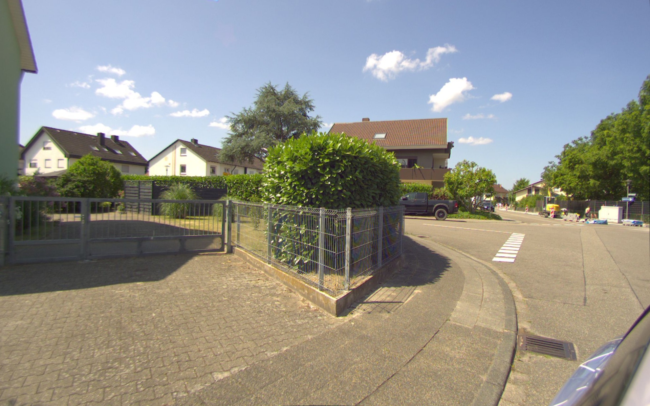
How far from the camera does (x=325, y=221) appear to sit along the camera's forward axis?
4.42 m

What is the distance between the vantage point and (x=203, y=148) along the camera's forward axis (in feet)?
181

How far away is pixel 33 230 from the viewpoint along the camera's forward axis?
1045 centimetres

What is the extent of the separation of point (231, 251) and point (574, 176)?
4212 centimetres

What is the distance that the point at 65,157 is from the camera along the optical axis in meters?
51.5

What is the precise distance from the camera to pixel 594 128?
38.3 m

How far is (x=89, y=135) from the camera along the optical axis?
60.4 metres

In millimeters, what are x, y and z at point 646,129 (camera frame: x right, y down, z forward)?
(30076, -6218, 31015)

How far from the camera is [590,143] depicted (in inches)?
1785

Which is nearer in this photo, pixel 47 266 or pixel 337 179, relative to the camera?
pixel 337 179

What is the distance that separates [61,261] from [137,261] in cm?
135

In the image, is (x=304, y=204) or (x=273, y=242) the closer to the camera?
(x=304, y=204)

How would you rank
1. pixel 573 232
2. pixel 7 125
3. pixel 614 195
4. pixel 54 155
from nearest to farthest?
pixel 7 125
pixel 573 232
pixel 614 195
pixel 54 155

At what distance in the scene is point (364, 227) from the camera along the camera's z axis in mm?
5671

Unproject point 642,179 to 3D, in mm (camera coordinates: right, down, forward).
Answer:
(30519, -1799, 31881)

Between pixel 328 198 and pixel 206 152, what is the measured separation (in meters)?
52.6

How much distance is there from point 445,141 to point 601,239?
2226 cm

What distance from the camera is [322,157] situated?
5.43 metres

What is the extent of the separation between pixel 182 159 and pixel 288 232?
50857 millimetres

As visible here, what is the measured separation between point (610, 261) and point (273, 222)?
857 centimetres

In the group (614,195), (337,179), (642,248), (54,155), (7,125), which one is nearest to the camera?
(337,179)

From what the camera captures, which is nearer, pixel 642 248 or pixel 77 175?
pixel 642 248

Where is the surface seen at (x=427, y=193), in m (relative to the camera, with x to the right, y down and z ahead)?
(8.09, -0.42, 25.57)
